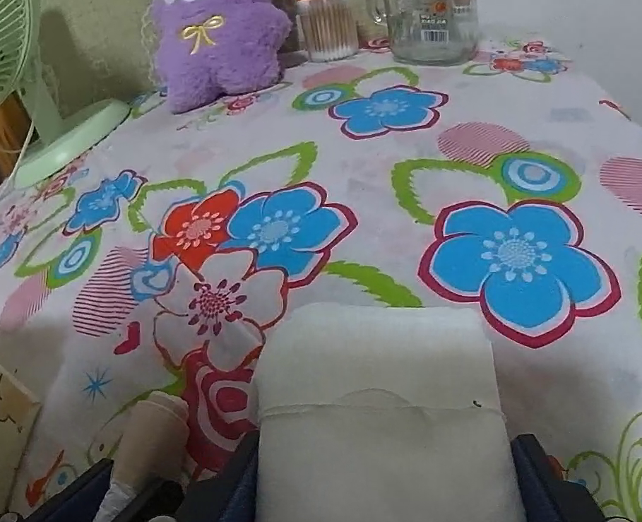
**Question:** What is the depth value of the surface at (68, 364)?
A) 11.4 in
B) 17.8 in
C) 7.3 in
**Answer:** C

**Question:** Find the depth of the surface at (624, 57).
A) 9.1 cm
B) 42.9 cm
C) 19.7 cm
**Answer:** B

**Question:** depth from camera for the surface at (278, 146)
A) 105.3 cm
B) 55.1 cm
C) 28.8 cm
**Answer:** C

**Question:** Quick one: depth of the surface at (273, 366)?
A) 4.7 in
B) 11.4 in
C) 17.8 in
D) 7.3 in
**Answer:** A

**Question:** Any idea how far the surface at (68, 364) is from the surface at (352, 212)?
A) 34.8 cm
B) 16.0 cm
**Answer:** B

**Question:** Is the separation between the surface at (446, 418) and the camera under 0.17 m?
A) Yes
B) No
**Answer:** A

